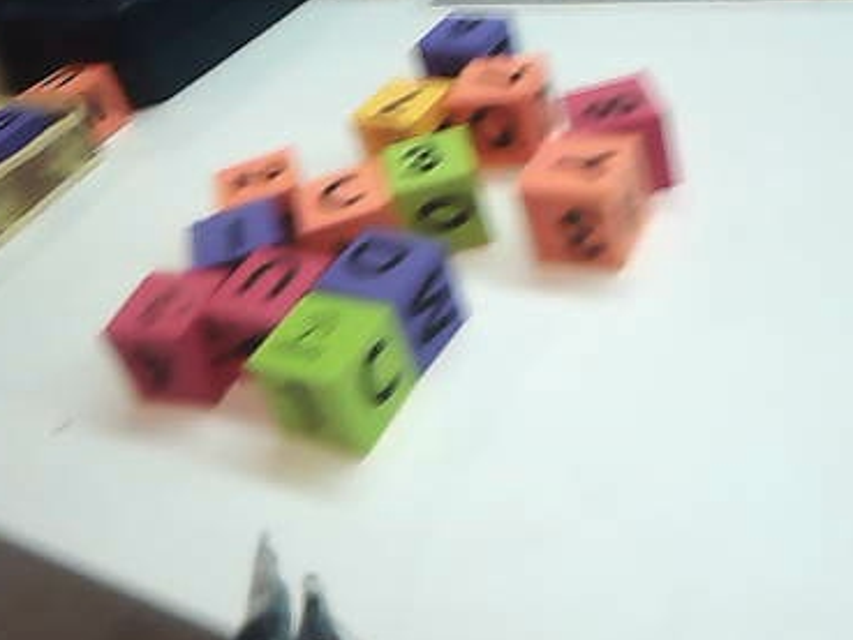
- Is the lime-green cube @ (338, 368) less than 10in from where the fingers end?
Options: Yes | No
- No
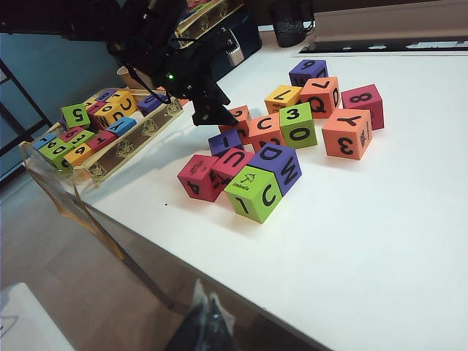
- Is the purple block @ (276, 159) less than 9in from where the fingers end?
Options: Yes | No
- No
